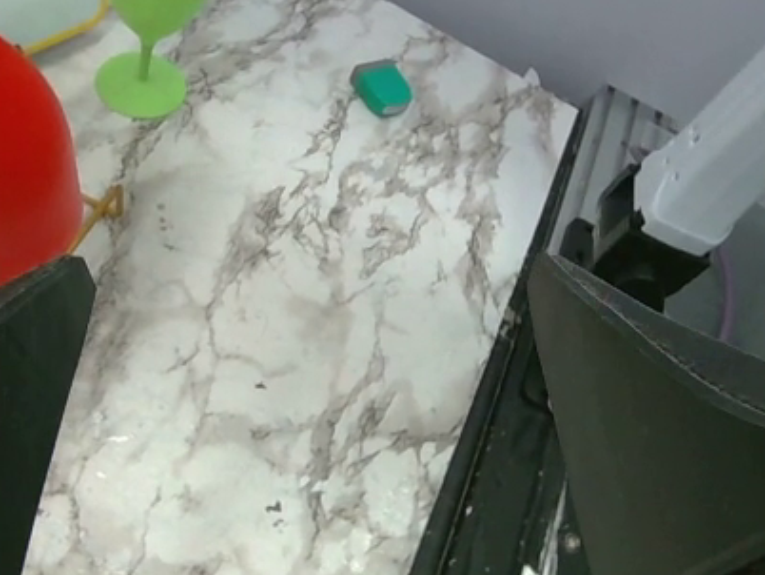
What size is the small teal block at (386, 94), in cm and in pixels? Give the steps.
Real span: about 5.9 cm
Edges: (366, 63), (399, 113)
Apparent span = sqrt((399 - 366)^2 + (113 - 63)^2) = 60 px
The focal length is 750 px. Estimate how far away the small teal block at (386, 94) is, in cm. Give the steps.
Distance = focal length * real span / apparent span = 750 * 5.9 / 60 = 73.8 cm
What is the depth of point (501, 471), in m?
0.521
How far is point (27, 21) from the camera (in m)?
0.582
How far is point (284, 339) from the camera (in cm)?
53.2
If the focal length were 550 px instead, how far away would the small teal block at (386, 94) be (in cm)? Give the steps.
Distance = focal length * real span / apparent span = 550 * 5.9 / 60 = 54.1 cm
